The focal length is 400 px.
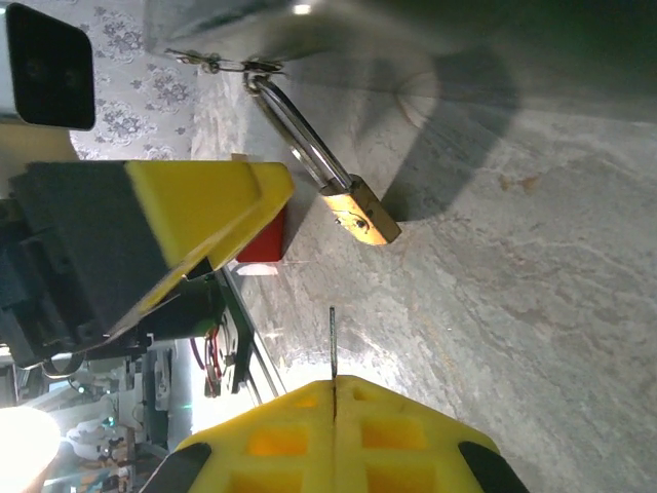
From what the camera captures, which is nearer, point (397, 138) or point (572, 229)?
point (572, 229)

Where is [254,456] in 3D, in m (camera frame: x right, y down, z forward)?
(-0.012, 0.032, 0.060)

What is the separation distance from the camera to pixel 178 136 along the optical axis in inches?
24.30

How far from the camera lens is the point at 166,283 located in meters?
0.116

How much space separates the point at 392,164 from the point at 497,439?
10.0cm

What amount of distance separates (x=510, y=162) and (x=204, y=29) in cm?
8.3

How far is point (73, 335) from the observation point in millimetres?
114

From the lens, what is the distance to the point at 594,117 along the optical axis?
9.0 centimetres

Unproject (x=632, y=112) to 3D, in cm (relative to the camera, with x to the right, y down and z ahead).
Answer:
(6.3, -2.8, 8.3)

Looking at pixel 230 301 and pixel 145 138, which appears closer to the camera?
pixel 230 301

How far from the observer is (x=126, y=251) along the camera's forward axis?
0.108 metres

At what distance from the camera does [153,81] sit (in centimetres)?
57.4

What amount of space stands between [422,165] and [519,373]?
0.074m

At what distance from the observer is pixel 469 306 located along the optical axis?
0.123 m

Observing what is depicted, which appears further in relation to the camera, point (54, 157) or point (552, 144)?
point (54, 157)

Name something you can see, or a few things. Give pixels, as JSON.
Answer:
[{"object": "key", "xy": [331, 344]}]

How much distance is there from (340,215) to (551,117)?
0.076 m

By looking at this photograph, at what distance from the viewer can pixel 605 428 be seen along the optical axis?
8.8cm
